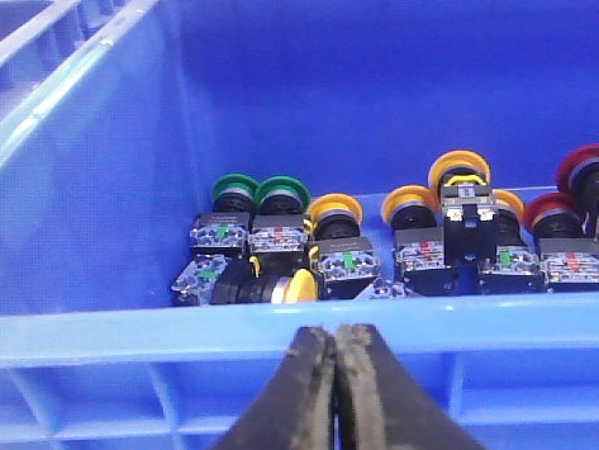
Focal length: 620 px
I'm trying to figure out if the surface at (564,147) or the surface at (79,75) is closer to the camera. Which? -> The surface at (79,75)
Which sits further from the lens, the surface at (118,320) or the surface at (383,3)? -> The surface at (383,3)
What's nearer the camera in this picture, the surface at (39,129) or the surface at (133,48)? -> The surface at (39,129)
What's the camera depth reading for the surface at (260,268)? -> 38.0cm
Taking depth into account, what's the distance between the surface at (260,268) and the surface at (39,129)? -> 17.2cm
